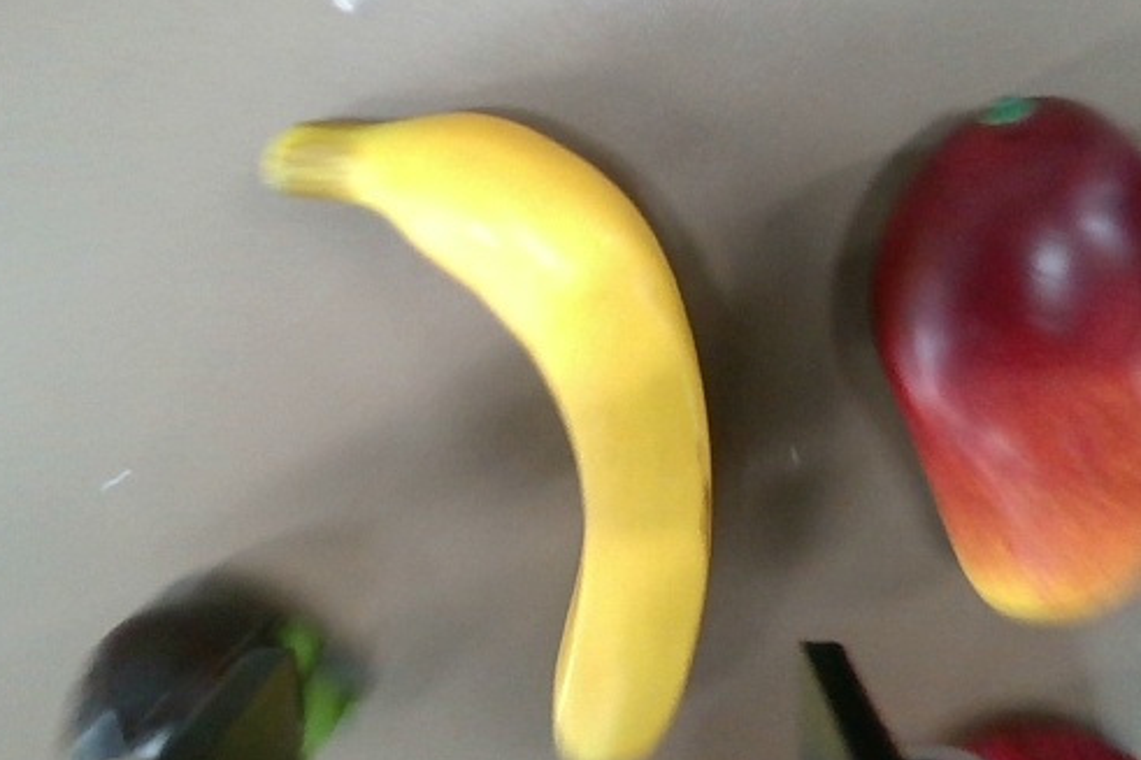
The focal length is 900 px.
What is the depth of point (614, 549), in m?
0.213
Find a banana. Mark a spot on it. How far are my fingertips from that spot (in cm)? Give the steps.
Where the fingertips would meet: pixel (552, 671), depth ≈ 16.4 cm
Banana: pixel (603, 391), depth ≈ 19.8 cm
Ahead = object depth − fingertip depth = 19.8 − 16.4 = 3.4 cm
Right of the fingertips ≈ 0.9 cm
Down from the fingertips ≈ -4.9 cm
Straight-line distance = √(ahead² + right² + down²) = √(3.4² + 0.9² + (-4.9)²) = 6.0 cm
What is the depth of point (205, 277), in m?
0.225
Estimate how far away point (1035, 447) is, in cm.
17.6
